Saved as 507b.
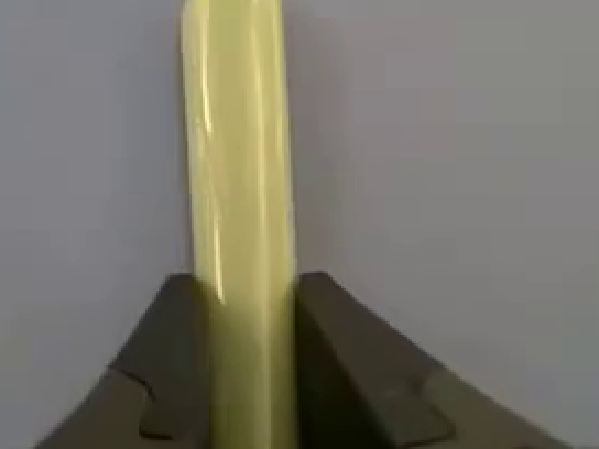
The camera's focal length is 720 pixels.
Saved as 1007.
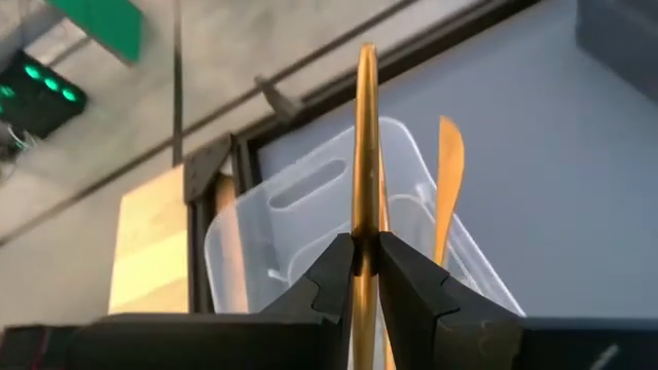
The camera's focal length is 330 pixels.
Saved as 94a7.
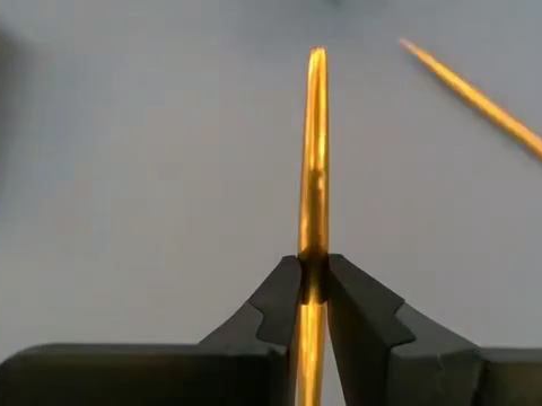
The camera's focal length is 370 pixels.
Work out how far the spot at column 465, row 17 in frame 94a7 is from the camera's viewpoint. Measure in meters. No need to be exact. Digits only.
0.26
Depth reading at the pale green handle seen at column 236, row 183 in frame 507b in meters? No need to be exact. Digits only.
0.10
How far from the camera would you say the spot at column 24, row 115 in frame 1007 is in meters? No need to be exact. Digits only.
2.38
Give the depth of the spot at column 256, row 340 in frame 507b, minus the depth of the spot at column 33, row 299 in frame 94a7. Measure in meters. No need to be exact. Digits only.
-0.17
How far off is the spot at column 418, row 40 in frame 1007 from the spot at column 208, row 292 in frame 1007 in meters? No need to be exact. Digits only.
0.28
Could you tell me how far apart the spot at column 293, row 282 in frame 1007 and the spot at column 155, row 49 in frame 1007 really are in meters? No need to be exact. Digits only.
2.80
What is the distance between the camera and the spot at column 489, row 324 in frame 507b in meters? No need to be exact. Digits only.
0.10
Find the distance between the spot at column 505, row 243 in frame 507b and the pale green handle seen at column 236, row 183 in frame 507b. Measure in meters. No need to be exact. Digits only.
0.04
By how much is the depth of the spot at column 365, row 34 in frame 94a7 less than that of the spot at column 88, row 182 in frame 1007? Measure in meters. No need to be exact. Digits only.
1.75
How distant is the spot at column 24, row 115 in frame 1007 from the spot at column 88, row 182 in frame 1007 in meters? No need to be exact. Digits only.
0.96
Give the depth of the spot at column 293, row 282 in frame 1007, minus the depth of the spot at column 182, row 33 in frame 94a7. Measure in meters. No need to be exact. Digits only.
-0.04
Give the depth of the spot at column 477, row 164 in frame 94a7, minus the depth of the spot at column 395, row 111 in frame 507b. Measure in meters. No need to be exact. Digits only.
0.12
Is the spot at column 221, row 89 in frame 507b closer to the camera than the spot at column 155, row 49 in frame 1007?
Yes
